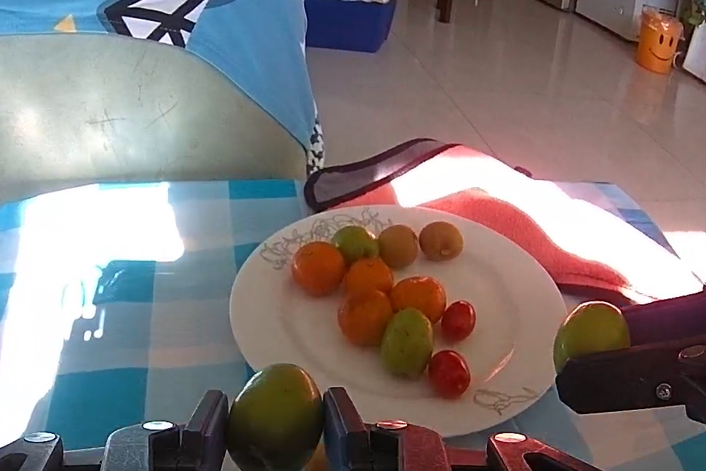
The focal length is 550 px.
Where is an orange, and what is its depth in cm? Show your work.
Pixel: (316, 266)
Opposite edges: (300, 287), (337, 249)
Size in pixels = √((337 - 300)² + (287 - 249)²) = 53 px
Real size ≈ 3.2 cm
Distance = focal length × real size / size in pixels = 550 × 3.2 / 53 = 33.2 cm
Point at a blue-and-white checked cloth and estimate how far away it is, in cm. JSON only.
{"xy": [78, 315], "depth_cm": 33.6}
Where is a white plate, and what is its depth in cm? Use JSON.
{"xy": [280, 325], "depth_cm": 31.2}
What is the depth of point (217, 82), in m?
0.408
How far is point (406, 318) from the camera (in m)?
0.281
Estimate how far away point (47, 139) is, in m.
0.422
